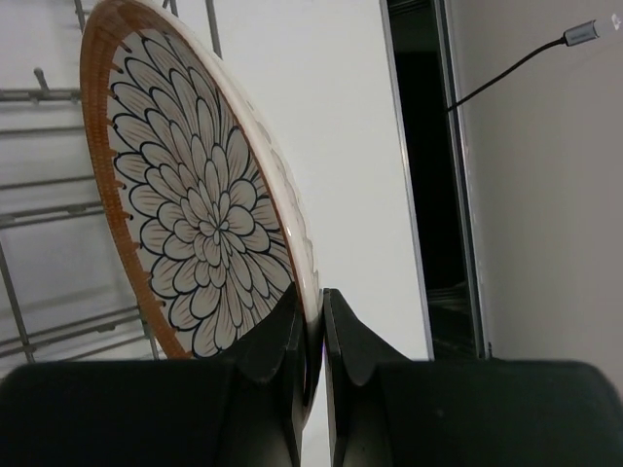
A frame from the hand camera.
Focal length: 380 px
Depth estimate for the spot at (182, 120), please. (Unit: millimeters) 185 millimeters
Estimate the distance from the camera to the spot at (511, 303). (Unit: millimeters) 683 millimeters
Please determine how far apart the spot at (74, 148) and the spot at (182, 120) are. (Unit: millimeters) 196 millimeters
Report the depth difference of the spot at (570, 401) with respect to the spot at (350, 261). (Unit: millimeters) -461 millimeters
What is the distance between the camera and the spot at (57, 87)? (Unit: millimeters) 307 millimeters
